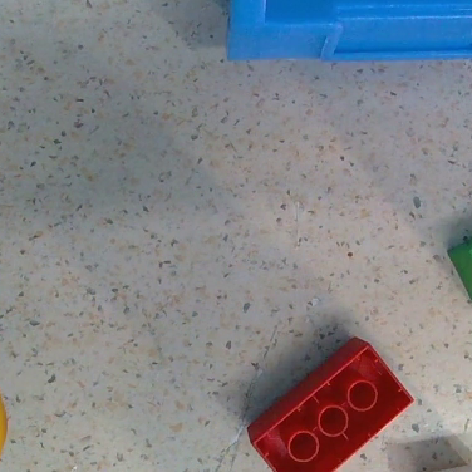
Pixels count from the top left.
Operator: Is a small leftward camera yaw a good way to centre the red lego at (330, 418)?
Robot: no
Operator: If I poke the red lego at (330, 418) on its left side, will it slide toward the centre of the photo?
Robot: no
